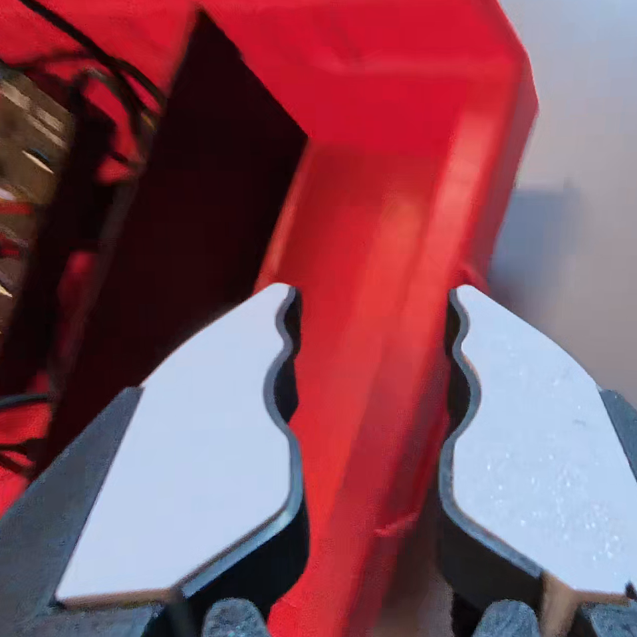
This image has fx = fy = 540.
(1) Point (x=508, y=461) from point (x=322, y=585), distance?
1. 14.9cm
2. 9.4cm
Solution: 2. 9.4cm
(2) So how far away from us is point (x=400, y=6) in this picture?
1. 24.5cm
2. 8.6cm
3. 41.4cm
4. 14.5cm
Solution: 4. 14.5cm
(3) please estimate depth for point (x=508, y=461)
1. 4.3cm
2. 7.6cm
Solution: 2. 7.6cm
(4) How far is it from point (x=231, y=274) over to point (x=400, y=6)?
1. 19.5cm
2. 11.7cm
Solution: 2. 11.7cm
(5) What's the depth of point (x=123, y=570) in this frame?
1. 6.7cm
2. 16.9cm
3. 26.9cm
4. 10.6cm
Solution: 1. 6.7cm
